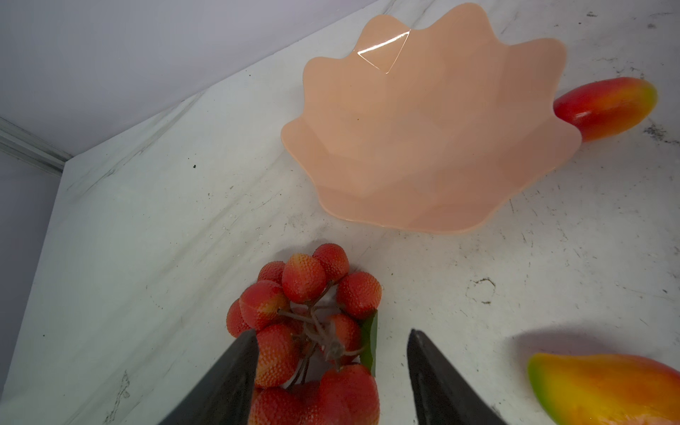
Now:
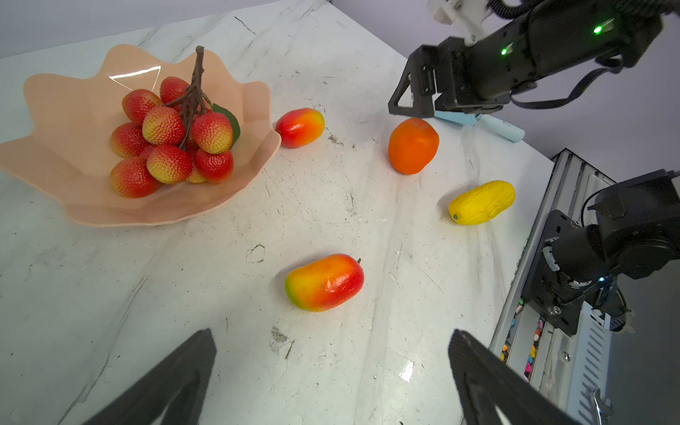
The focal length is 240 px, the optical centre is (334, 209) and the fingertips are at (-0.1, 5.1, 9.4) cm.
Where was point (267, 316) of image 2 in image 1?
[486, 384]
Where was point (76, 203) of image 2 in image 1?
[322, 184]
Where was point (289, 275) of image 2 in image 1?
[545, 359]
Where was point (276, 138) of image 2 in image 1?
[568, 132]
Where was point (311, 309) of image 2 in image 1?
out of view
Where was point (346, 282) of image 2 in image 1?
out of view
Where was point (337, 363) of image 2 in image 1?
out of view
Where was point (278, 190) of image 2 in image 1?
[529, 206]
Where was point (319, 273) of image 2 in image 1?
[620, 402]
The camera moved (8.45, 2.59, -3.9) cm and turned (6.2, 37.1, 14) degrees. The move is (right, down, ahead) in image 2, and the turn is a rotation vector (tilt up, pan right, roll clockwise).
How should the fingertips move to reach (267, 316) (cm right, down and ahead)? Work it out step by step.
Match in image 1: (486, 384)
Lens distortion: small
Corrected for the turn = (486, 384) rotated by (-6.2, -37.1, -14) degrees = (353, 366)
Parallax in x = 353 - 267 = 86 px
Pixels from centre = 353 - 334 = 19 px
Depth = (focal length × move right - pixels from centre × move ahead) / parallax = (240 × 8.45 - 19 × (-3.9)) / 86 = (2028 - (-74.1)) / 86 = 2102.1 / 86 = 24.4 cm
Right of the camera ≈ -6.8 cm
Down from the camera ≈ 10.2 cm
From the fingertips = (right, down, depth) - fingertips = (-6.8, 10.2, 24.4) - (-0.1, 5.1, 9.4) = (-6.7, 5.1, 15.0) cm
Between the fingers? no
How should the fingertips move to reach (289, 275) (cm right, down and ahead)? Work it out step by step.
Match in image 1: (545, 359)
Lens distortion: small
Corrected for the turn = (545, 359) rotated by (-6.2, -37.1, -14) degrees = (381, 321)
Parallax in x = 381 - 289 = 92 px
Pixels from centre = 381 - 334 = 47 px
Depth = (focal length × move right - pixels from centre × move ahead) / parallax = (240 × 8.45 - 47 × (-3.9)) / 92 = (2028 - (-183.3)) / 92 = 2211.3 / 92 = 24.0 cm
Right of the camera ≈ -4.5 cm
Down from the camera ≈ 6.2 cm
From the fingertips = (right, down, depth) - fingertips = (-4.5, 6.2, 24.0) - (-0.1, 5.1, 9.4) = (-4.4, 1.1, 14.6) cm
Between the fingers? no
